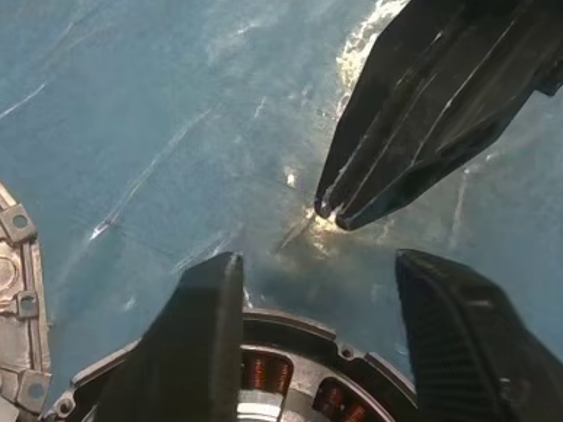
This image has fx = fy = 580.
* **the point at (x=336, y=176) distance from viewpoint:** 11.6 cm
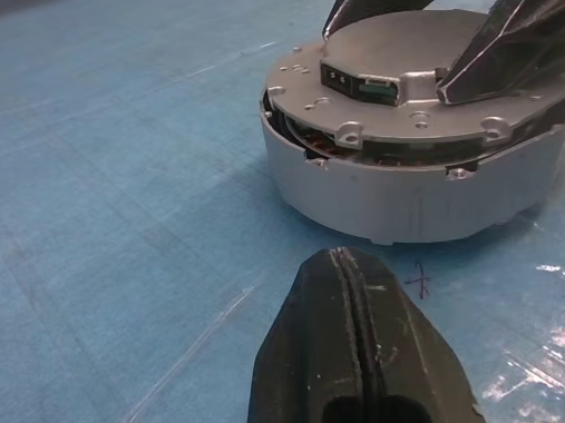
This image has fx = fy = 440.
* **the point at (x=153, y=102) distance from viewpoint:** 22.9 cm
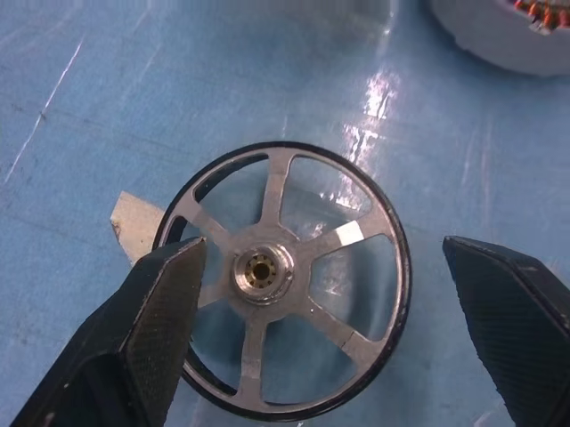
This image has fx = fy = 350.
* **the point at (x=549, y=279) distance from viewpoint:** 6.9 cm
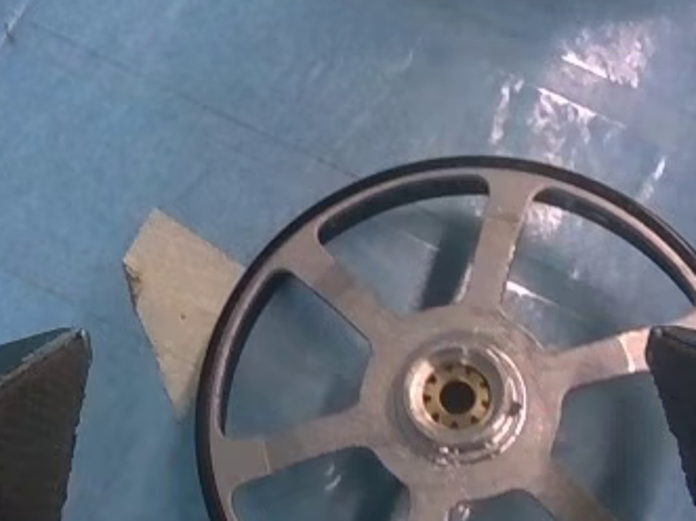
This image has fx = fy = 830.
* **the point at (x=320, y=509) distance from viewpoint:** 14.6 cm
